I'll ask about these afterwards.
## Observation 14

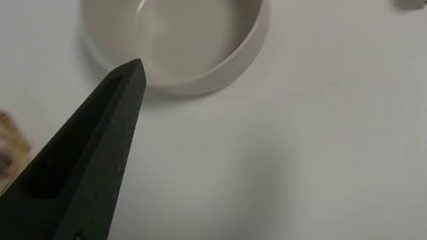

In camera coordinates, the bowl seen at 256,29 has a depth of 23cm.
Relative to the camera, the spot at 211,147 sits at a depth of 28cm.
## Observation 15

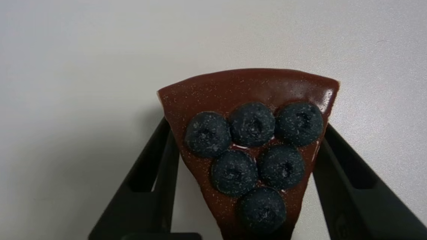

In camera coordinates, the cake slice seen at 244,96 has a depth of 9cm.
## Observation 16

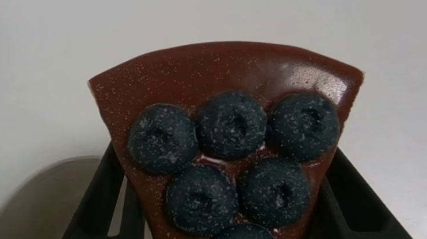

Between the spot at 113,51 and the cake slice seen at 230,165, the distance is 24cm.
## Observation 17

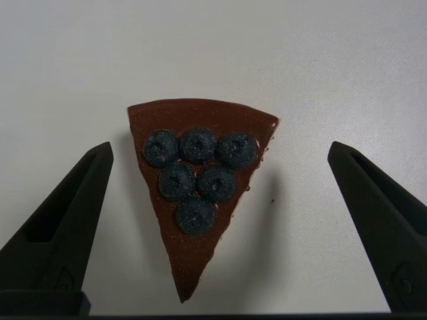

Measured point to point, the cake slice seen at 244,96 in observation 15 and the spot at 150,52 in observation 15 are 10cm apart.
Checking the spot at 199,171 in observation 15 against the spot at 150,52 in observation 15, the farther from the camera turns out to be the spot at 150,52 in observation 15.
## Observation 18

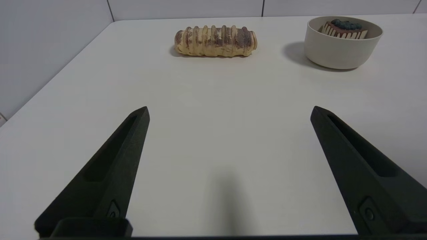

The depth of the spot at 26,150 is 25cm.
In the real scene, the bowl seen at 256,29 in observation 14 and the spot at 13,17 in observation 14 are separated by 23cm, point to point.
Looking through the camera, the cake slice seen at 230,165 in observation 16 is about 8cm away.
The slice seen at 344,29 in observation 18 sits 34cm from the camera.
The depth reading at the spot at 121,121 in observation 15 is 16cm.
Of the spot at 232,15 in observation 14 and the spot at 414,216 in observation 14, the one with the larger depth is the spot at 232,15 in observation 14.
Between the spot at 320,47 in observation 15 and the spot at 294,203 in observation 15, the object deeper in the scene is the spot at 320,47 in observation 15.
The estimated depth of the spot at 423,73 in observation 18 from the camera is 34cm.
